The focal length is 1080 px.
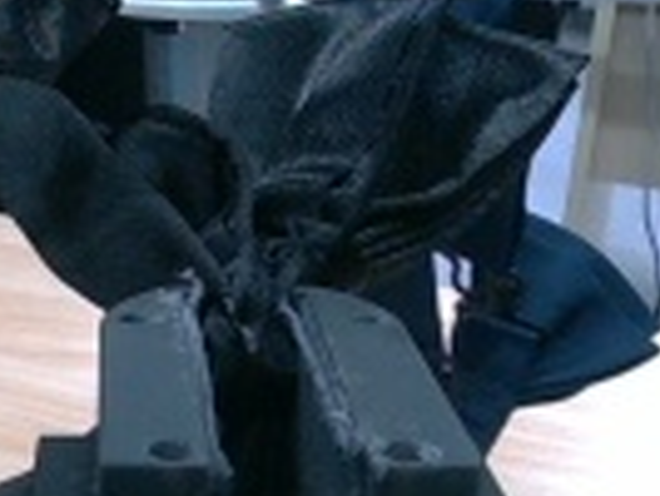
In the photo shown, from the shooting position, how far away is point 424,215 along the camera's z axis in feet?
0.433

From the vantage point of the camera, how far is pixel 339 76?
140 millimetres

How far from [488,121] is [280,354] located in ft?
0.165

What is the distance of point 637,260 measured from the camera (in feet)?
5.313

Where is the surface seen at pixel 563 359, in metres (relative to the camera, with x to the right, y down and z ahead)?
(0.053, 0.026, 0.263)

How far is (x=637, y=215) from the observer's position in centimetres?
159.1

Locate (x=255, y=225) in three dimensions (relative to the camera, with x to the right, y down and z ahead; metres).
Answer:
(-0.009, -0.003, 0.131)

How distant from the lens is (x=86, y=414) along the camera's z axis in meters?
0.435

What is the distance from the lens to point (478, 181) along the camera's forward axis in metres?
0.132

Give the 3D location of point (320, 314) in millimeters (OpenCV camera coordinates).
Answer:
(-1, 6, 100)

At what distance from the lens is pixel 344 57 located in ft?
0.468

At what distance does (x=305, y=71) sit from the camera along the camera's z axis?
5.92 inches

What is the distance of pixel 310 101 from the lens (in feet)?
0.465
